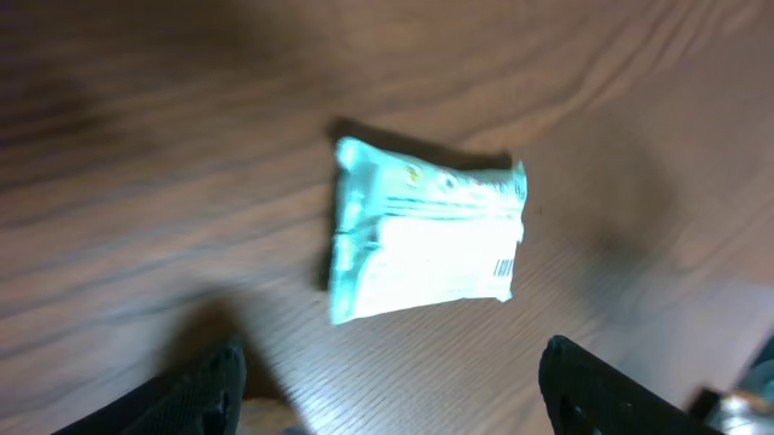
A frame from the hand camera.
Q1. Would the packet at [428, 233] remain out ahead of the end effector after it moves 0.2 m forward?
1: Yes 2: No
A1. 2: No

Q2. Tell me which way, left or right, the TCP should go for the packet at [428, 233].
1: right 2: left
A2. 1: right

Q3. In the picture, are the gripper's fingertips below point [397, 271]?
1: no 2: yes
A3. 2: yes

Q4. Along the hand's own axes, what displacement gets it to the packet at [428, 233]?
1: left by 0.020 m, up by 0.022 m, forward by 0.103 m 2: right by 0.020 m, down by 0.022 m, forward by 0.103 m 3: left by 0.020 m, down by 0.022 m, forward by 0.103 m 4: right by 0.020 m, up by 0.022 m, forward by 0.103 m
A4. 2: right by 0.020 m, down by 0.022 m, forward by 0.103 m

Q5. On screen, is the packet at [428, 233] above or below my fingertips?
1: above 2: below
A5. 1: above

